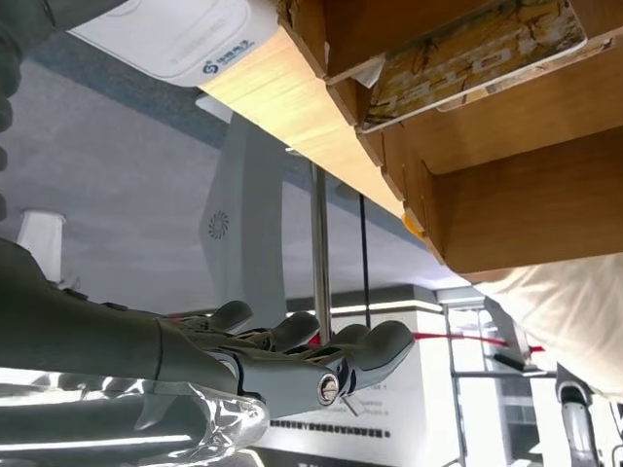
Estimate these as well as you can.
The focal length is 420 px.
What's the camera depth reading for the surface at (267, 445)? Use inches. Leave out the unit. 217.4
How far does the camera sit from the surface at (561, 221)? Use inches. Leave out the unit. 8.8
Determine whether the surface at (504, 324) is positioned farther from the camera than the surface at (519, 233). yep
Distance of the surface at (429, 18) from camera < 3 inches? nope
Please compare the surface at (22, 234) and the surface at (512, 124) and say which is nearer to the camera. surface at (512, 124)
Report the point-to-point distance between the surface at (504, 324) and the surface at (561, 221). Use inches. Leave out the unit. 136.2
